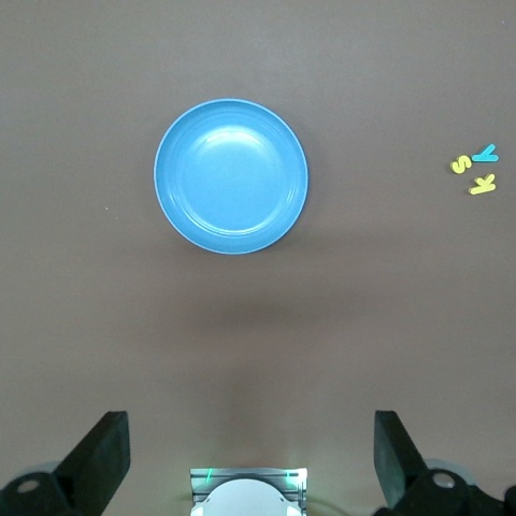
fingertips—the blue plate seen at (232, 174) distance? Measure in centimeters. Round it.
Answer:
43 cm from the fingertips.
